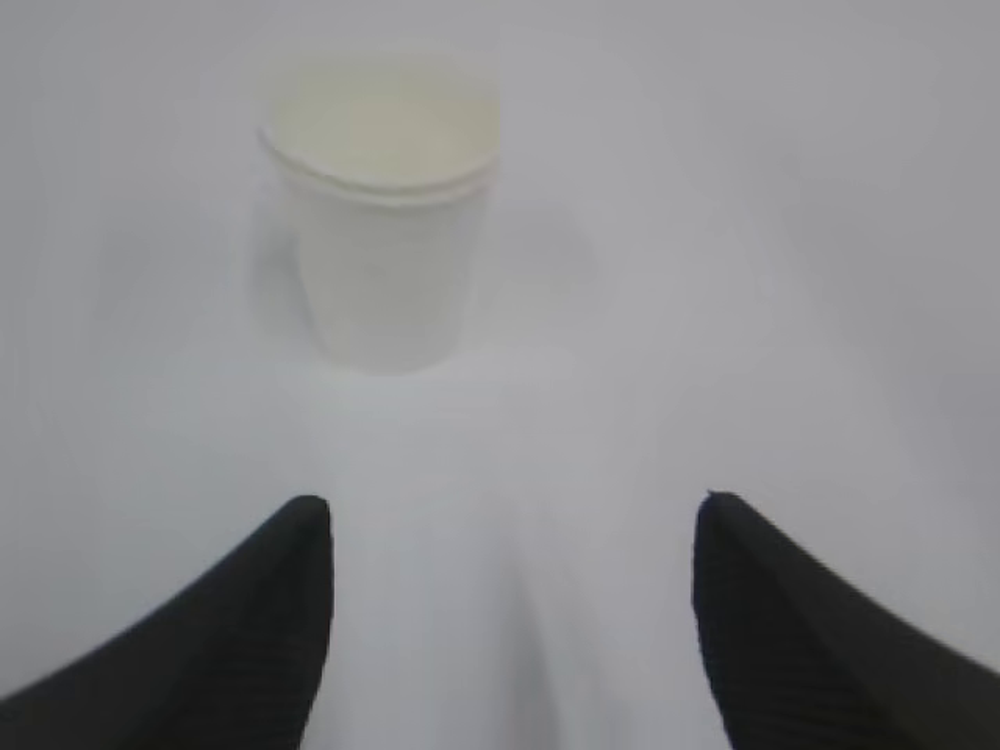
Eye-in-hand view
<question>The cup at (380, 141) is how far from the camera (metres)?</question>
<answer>approximately 0.25 m</answer>
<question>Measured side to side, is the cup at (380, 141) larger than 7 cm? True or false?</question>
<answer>false</answer>
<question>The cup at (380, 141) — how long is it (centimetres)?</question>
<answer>approximately 10 cm</answer>
